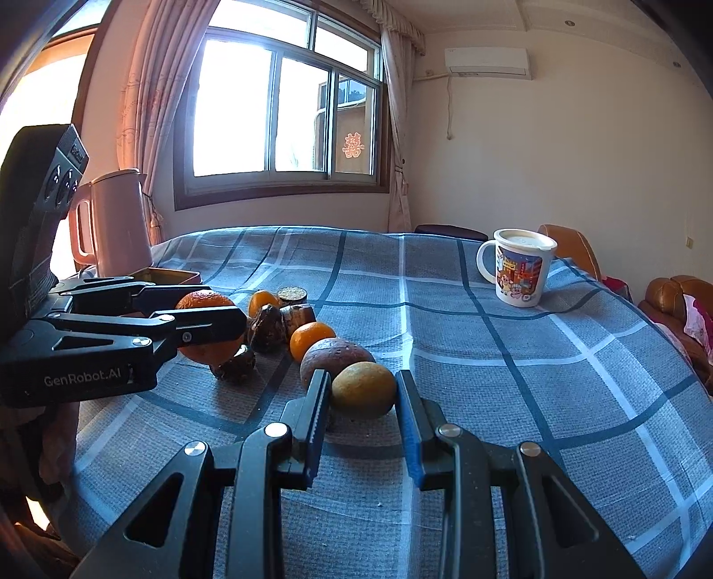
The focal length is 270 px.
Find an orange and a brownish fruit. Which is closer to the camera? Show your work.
Orange: at (308, 334), depth ≈ 21.3 cm
Brownish fruit: at (330, 354), depth ≈ 16.3 cm
Comparison: 16.3 < 21.3
Closer to the camera: brownish fruit
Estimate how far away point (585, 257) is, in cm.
91.0
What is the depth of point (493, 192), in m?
2.019
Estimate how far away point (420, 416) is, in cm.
8.4
